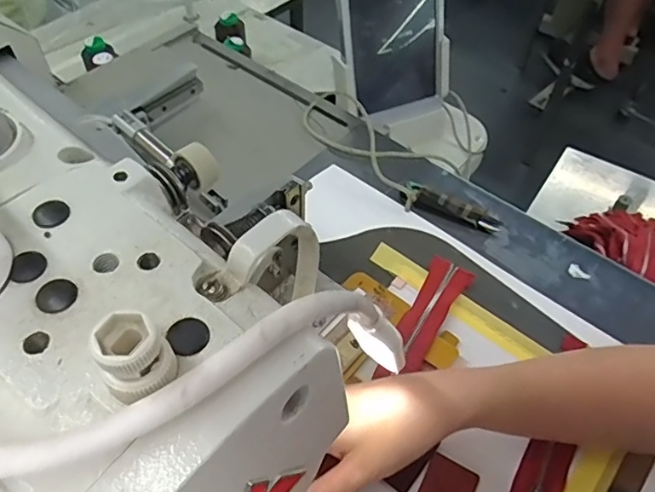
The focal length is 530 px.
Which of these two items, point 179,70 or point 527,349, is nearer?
point 527,349

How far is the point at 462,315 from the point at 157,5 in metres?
0.84

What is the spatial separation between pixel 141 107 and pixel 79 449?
47.7 cm

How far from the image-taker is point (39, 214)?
18.4 centimetres

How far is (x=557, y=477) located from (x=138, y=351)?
0.35m

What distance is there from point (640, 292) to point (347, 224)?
10.82 inches

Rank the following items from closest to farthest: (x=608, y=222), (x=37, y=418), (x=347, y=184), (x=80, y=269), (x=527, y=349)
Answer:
1. (x=37, y=418)
2. (x=80, y=269)
3. (x=527, y=349)
4. (x=347, y=184)
5. (x=608, y=222)

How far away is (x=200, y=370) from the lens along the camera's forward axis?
0.14m

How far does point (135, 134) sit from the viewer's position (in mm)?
451

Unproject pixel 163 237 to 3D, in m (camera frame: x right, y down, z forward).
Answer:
(-0.056, -0.003, 0.181)

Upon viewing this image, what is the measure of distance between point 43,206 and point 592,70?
2.28 meters

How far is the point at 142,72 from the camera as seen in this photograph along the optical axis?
0.71 metres

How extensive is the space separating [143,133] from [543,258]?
15.08 inches

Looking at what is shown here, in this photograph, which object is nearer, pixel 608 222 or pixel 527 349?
pixel 527 349

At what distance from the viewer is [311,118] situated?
2.139 feet

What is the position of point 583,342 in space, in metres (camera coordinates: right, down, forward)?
(0.216, 0.082, 0.455)

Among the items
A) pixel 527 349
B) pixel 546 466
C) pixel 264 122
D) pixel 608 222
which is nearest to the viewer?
pixel 546 466

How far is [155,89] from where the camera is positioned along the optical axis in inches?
22.10

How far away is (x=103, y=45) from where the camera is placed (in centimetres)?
79.3

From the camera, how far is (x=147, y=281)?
169 mm

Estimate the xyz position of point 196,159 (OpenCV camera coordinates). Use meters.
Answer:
(-0.056, -0.037, 0.228)

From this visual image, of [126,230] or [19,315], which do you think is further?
[126,230]

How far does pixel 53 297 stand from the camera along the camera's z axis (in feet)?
0.54
